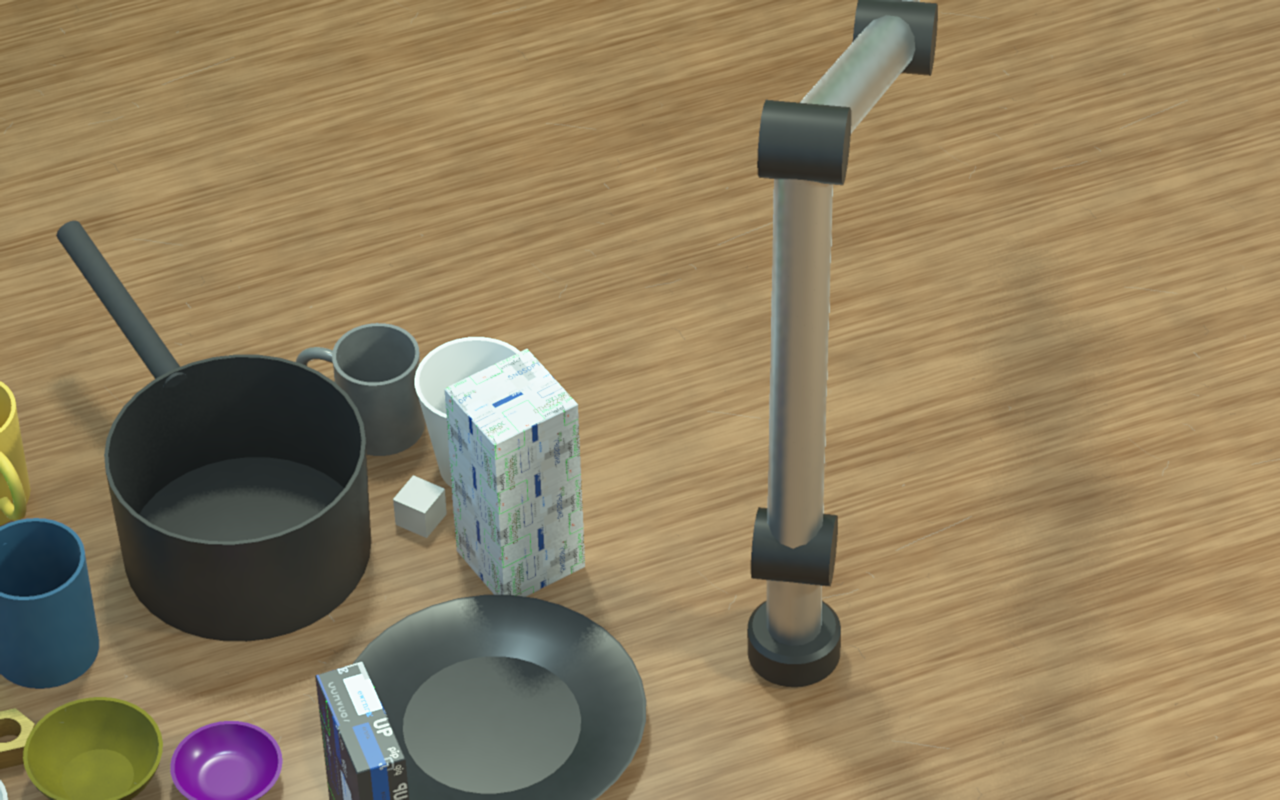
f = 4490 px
(1) Give me the range from the camera to the box located at (516, 476). No need to be exact.
Solution: 3.4 m.
(2) Would the cube located at (419, 506) be more than 2 m from the camera in this shot? Reply YES or NO.
Solution: YES.
(3) Judging from the image, how far is the box located at (516, 476) from the bowl located at (93, 750)? No need to be exact.
Solution: 0.4 m.
(4) From this vantage point, how far off is the point at (961, 721)? No need to be exact.
Solution: 3.4 m.
(5) From the camera's point of view, is the point at (522, 77) or the bowl located at (93, 750) farther away?
Solution: The point at (522, 77).
